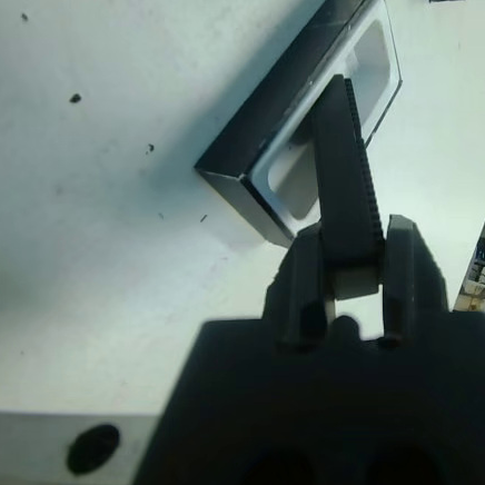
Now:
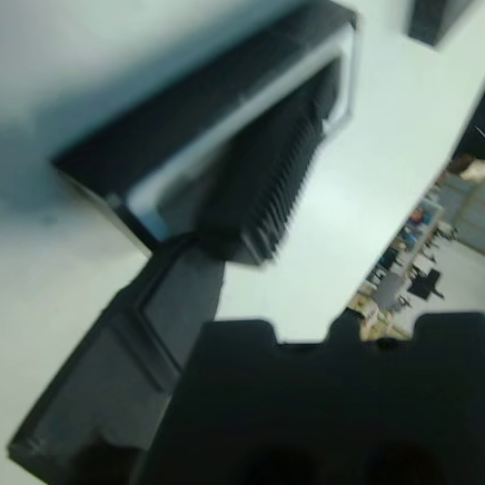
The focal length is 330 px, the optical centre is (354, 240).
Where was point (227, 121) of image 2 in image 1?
[303, 101]
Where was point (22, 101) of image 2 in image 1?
[167, 124]
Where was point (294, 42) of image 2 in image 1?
[337, 26]
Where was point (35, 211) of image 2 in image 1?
[192, 210]
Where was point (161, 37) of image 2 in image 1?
[242, 57]
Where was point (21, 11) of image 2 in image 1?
[151, 56]
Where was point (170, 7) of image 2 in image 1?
[242, 31]
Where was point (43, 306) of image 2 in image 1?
[211, 291]
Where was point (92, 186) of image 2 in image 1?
[225, 171]
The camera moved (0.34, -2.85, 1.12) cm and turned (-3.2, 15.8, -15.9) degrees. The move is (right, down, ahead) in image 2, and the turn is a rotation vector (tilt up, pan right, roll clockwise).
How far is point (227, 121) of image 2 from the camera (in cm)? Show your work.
In image 1: (303, 101)
Lens distortion: small
Corrected for the turn = (303, 101) rotated by (3.2, -15.8, 15.9) degrees = (250, 45)
Disparity in y = 45 - 121 = -76 px
Pixels from centre = 45 - 240 = -195 px
Depth = (focal length × move down - pixels from centre × move ahead) / disparity = (330 × (-2.85) - (-195) × 1.12) / (-76) = (-940.5 - (-218.4)) / (-76) = -722.1 / (-76) = 9.5 cm
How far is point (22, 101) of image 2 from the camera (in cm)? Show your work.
In image 1: (167, 124)
Lens distortion: too large to triangulate
Depth by eye ≈ 7.1 cm
